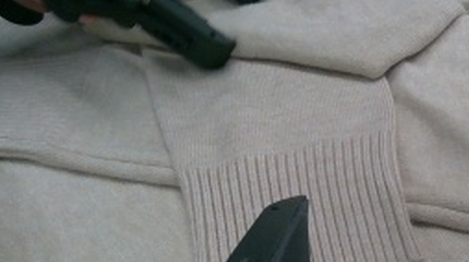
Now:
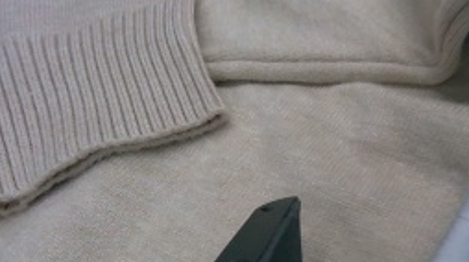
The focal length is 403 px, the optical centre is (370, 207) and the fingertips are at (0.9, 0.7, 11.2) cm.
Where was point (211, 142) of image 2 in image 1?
out of view
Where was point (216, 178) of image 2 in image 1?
out of view
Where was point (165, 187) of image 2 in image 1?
out of view
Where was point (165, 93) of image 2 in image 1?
[369, 232]
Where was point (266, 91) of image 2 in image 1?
[459, 241]
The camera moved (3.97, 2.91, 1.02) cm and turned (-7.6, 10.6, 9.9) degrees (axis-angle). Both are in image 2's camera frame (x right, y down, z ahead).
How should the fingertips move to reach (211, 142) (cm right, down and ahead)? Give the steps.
In image 1: out of view, so can't triangulate
Estimated depth ~ 12.6 cm
Right of the camera = (x - centre x) * depth / focal length = (211 - 370) * 12.6 / 403 = -5.0 cm
Down from the camera = (y - centre y) * depth / focal length = (142 - 207) * 12.6 / 403 = -2.0 cm
From the fingertips = (right, down, depth) - fingertips = (-5.0, -2.0, 12.6) - (0.9, 0.7, 11.2) = (-5.9, -2.7, 1.4) cm
Between the fingers? no
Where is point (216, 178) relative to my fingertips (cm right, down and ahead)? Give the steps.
In image 1: out of view, so can't triangulate
Estimated depth ~ 12.0 cm
Right of the camera = (x - centre x) * depth / focal length = (216 - 370) * 12.0 / 403 = -4.6 cm
Down from the camera = (y - centre y) * depth / focal length = (178 - 207) * 12.0 / 403 = -0.9 cm
From the fingertips = (right, down, depth) - fingertips = (-4.6, -0.9, 12.0) - (0.9, 0.7, 11.2) = (-5.5, -1.6, 0.8) cm
Between the fingers? no
